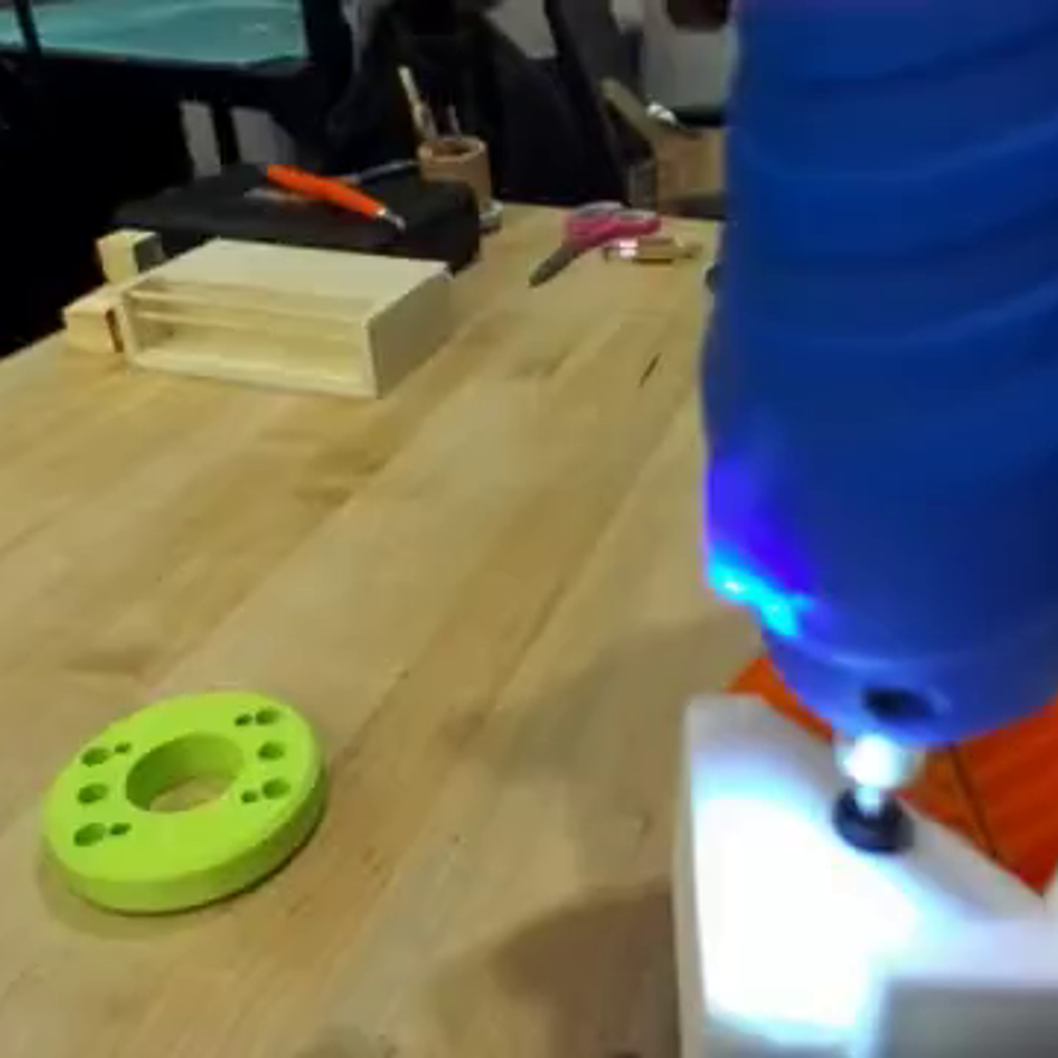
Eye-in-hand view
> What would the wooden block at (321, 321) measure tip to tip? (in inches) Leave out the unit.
8.2
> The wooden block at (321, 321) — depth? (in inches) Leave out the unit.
25.6
